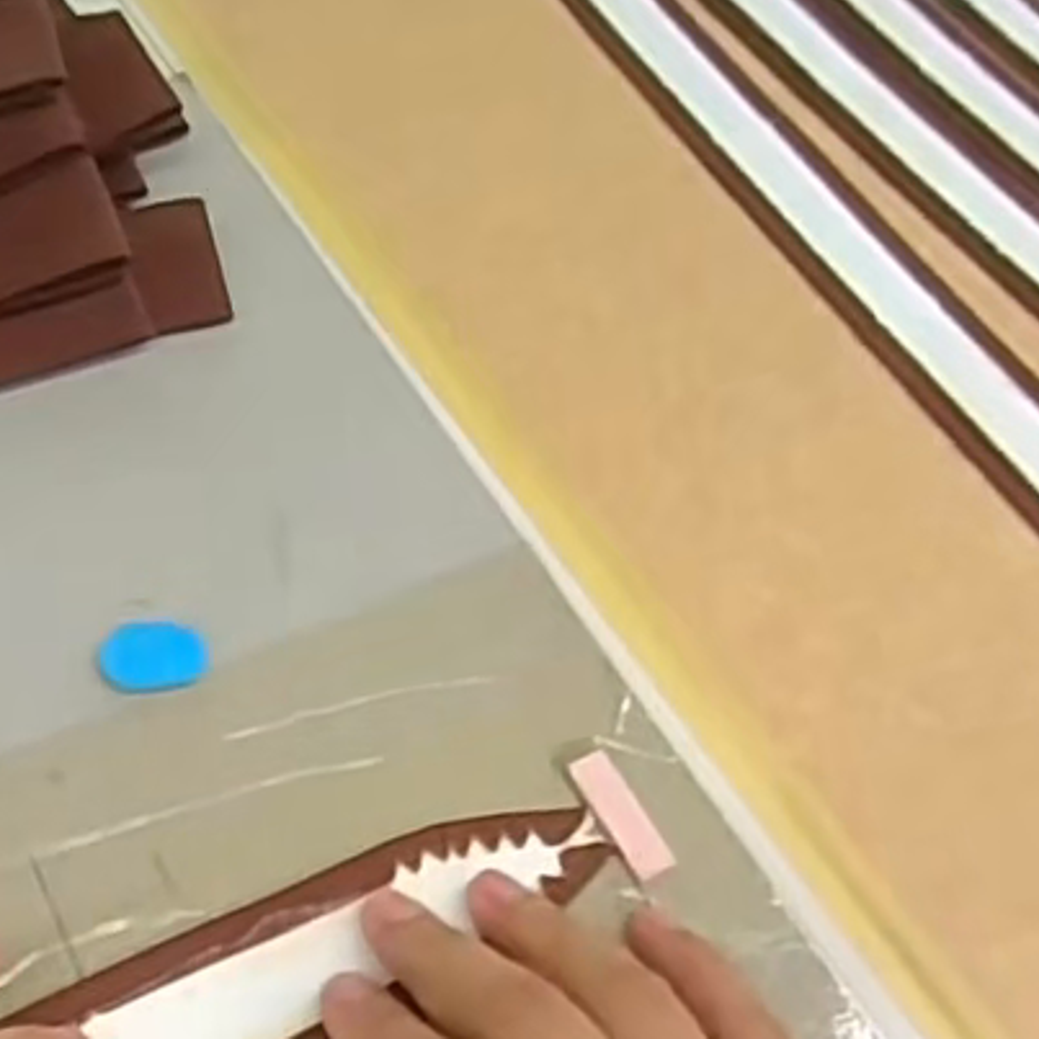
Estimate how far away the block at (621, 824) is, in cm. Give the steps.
Opposite edges: (583, 755), (660, 875)
Actual span ≈ 3.1 cm
Apparent span = sqrt((660 - 583)^2 + (875 - 755)^2) = 143 px
Focal length ≈ 1490 px
Depth = focal length * actual span / apparent span = 1490 * 3.1 / 143 = 32.3 cm
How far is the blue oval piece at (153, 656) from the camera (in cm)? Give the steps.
Opposite edges: (95, 658), (211, 657)
Actual span ≈ 2.6 cm
Apparent span = sqrt((211 - 95)^2 + (658 - 657)^2) = 116 px
Depth = focal length * actual span / apparent span = 1490 * 2.6 / 116 = 33.4 cm
